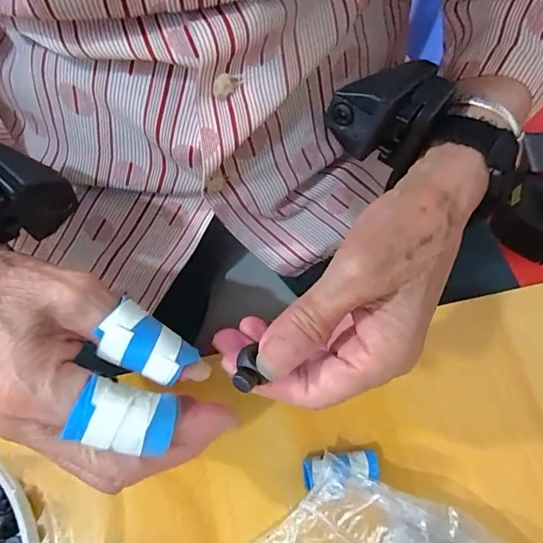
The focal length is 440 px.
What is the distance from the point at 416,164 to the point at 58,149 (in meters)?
0.228

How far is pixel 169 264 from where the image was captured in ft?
1.096

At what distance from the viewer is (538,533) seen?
10.07 inches

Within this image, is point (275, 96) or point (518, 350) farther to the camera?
point (518, 350)

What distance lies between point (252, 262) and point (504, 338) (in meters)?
0.221

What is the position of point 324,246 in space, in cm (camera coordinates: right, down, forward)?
(4.1, -1.9, 35.4)

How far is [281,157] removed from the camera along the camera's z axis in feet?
0.980

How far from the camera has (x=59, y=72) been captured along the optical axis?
25.4cm

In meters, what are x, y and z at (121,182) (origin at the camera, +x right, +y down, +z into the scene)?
(-0.102, -0.060, 0.297)

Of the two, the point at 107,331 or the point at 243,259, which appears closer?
the point at 107,331

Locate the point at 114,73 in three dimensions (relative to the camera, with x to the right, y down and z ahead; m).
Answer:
(-0.089, -0.111, 0.248)

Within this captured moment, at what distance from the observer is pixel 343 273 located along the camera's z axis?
7.13 inches

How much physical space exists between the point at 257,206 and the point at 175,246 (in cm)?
7.0

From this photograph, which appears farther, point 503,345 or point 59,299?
point 503,345

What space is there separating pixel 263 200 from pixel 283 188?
16mm

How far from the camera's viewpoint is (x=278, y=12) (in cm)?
23.6

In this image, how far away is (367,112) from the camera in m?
0.211

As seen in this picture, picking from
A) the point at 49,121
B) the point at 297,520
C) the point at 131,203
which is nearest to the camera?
the point at 297,520

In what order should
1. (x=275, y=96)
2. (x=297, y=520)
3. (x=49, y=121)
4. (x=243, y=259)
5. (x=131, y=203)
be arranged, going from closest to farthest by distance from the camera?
(x=297, y=520) → (x=275, y=96) → (x=49, y=121) → (x=131, y=203) → (x=243, y=259)

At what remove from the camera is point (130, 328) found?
17.7 centimetres

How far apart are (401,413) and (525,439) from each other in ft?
0.251

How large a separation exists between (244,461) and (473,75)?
0.245 metres

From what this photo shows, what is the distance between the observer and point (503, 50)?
0.771 feet
